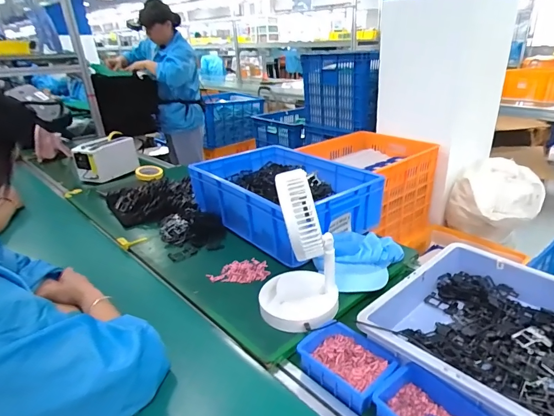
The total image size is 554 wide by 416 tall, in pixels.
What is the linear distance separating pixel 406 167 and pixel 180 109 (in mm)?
1416

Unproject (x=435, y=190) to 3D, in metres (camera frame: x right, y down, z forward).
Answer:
(0.759, -0.084, 1.684)

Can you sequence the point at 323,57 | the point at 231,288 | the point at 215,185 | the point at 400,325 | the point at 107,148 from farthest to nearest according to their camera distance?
1. the point at 323,57
2. the point at 107,148
3. the point at 215,185
4. the point at 231,288
5. the point at 400,325

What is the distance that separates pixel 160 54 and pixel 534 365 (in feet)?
6.817

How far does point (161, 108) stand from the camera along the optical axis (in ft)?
7.341

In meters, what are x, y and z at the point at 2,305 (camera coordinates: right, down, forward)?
(-0.318, 0.115, 0.461)

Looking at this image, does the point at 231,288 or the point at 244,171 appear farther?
the point at 244,171

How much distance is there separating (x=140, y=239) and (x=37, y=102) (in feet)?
1.810

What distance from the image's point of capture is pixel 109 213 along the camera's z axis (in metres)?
1.223

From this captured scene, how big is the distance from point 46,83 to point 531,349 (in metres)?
2.757

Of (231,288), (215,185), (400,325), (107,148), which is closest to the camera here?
(400,325)

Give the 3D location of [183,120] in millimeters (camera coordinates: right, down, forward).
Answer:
(-551, -518, 2290)

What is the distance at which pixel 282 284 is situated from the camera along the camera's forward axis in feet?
2.637

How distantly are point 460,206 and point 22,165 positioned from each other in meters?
1.958

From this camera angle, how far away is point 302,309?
71.9 centimetres

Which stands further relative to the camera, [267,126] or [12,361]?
[267,126]

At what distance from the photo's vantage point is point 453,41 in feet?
4.578

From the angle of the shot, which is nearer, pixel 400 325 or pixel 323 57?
pixel 400 325

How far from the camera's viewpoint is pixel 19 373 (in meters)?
0.459

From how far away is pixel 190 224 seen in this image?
3.479 feet

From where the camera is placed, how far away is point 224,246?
100.6 cm

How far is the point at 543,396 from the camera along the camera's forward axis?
0.499m

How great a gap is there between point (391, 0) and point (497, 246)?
110.5 centimetres
